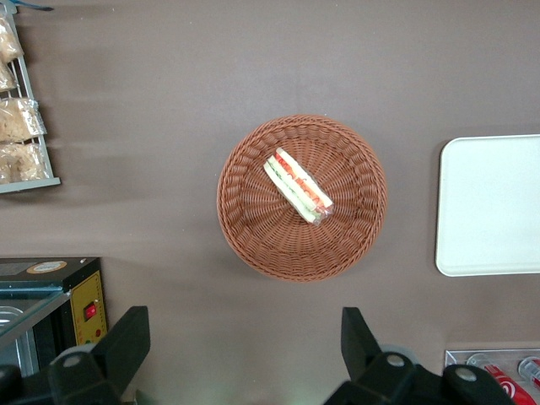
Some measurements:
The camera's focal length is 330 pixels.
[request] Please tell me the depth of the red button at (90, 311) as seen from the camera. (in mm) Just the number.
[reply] 597
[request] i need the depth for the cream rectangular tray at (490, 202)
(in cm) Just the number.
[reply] 61.0
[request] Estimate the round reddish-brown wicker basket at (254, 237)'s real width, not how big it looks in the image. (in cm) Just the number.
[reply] 29.0
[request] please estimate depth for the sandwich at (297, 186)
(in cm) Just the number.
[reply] 51.9
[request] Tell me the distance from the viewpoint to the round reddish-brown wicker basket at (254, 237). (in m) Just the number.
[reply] 0.614
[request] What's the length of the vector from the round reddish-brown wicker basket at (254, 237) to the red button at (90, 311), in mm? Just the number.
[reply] 329
